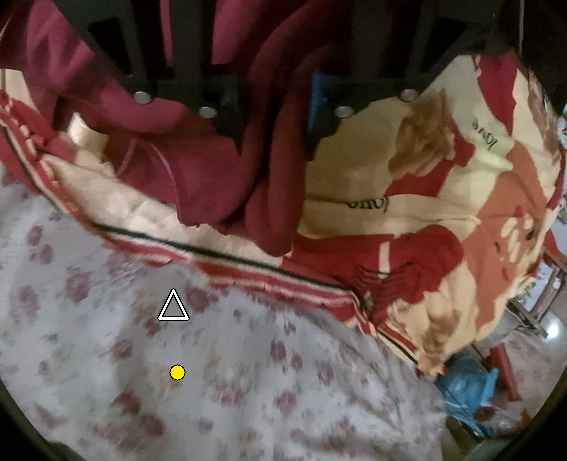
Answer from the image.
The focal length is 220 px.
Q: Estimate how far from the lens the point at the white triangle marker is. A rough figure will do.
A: 16 centimetres
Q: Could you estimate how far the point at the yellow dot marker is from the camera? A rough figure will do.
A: 13 centimetres
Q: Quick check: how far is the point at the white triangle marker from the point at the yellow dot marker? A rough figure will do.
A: 6 centimetres
